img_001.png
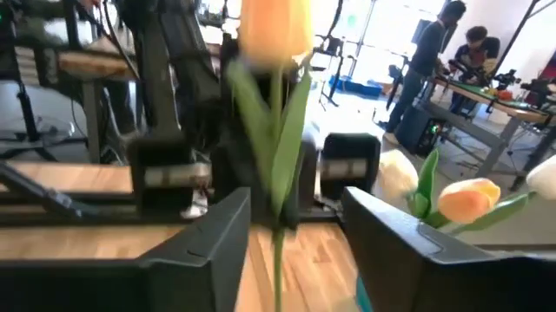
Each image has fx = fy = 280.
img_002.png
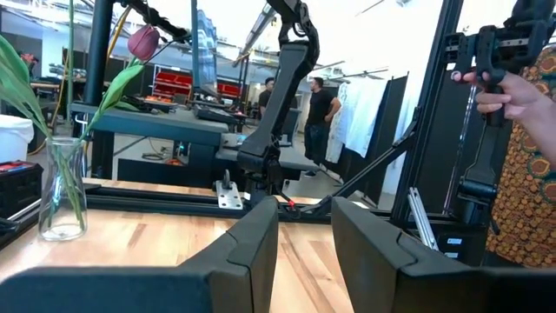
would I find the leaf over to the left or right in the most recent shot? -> left
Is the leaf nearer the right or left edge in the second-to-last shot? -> right
